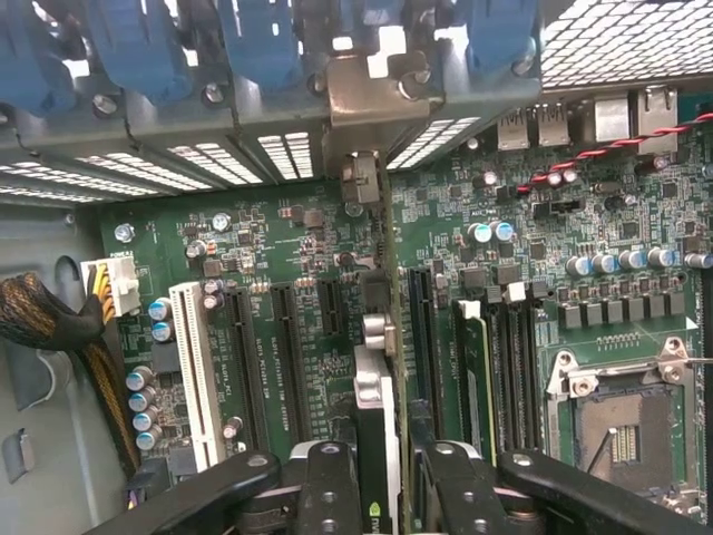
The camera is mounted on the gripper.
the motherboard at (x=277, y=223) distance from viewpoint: 195 millimetres
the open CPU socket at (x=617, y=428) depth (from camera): 214 millimetres
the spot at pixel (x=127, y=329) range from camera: 194 millimetres
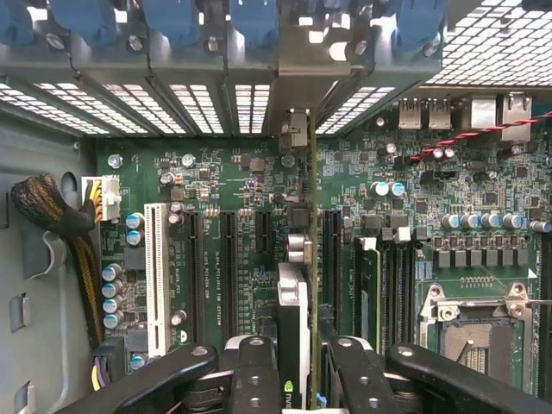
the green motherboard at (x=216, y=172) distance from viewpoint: 201 millimetres
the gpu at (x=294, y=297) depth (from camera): 153 millimetres
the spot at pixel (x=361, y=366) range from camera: 92 millimetres
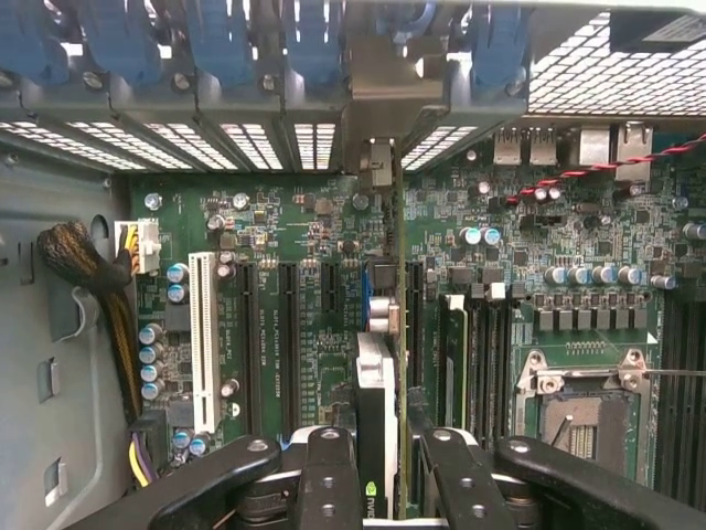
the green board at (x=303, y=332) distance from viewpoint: 220 millimetres
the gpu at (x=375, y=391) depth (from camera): 127 millimetres
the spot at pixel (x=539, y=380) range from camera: 227 millimetres
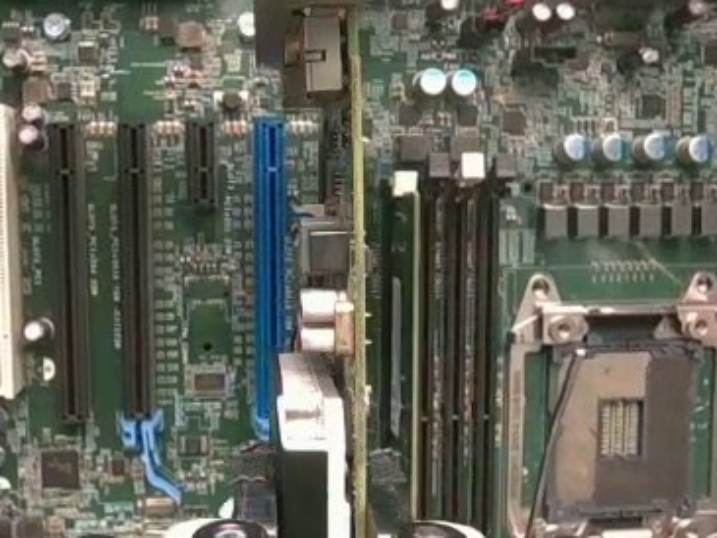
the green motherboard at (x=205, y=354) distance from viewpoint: 241 millimetres
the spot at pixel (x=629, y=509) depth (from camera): 270 millimetres
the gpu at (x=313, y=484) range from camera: 127 millimetres
